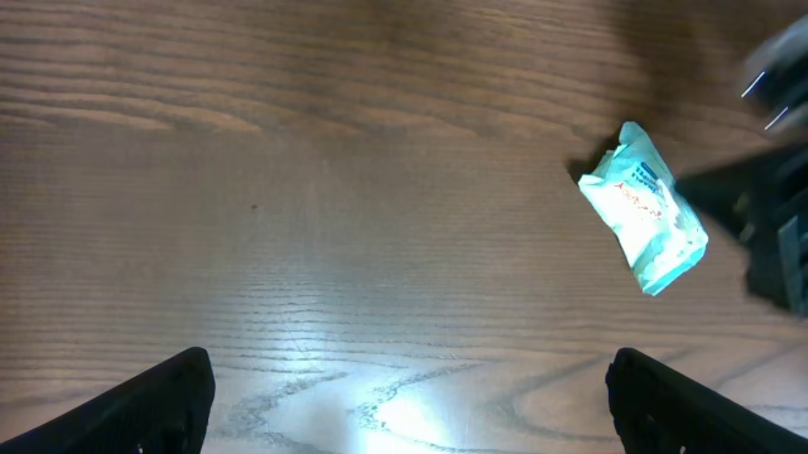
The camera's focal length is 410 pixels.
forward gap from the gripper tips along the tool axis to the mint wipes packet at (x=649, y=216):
218 mm
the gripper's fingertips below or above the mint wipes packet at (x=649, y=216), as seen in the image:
below
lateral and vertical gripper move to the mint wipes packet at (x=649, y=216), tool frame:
right by 188 mm, down by 59 mm
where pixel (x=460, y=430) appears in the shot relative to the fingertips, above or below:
below
